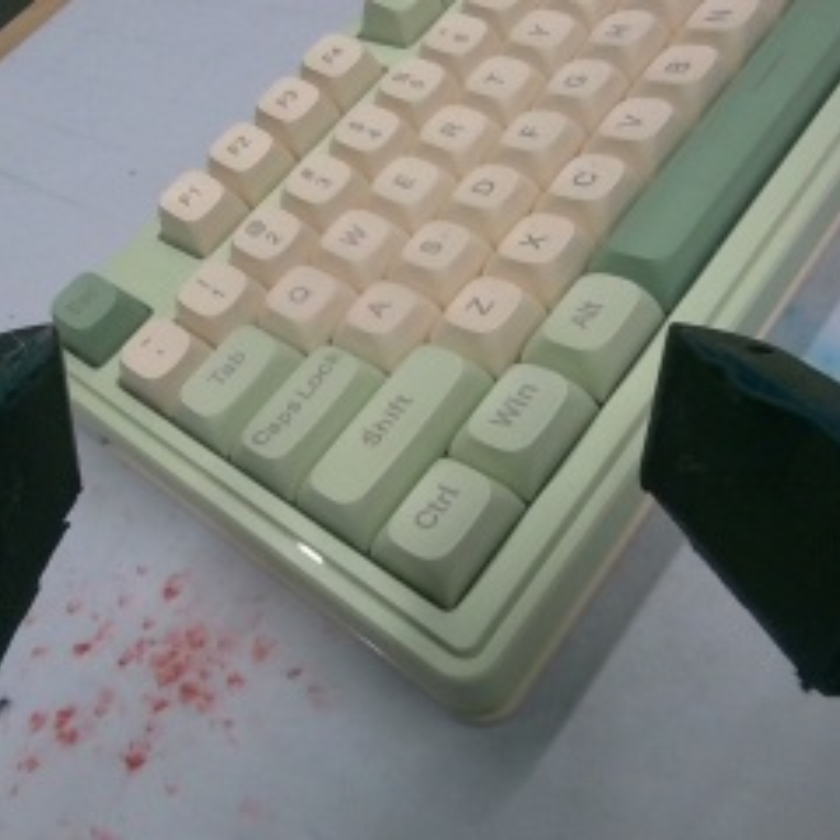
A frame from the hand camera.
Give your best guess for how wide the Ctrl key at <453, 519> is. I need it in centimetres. 1.6 centimetres
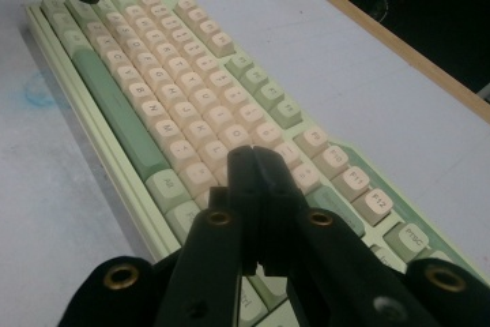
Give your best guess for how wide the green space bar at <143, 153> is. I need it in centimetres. 1.7 centimetres
